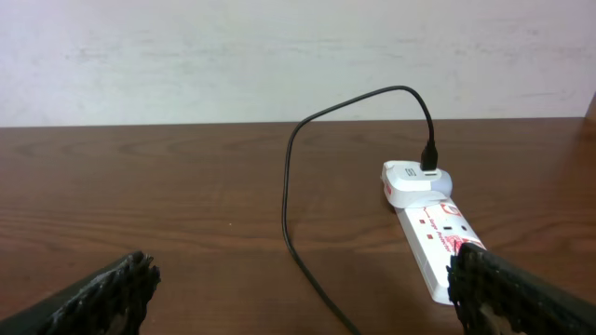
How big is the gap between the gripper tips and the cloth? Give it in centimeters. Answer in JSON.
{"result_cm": null}
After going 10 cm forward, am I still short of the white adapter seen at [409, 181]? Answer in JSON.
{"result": true}
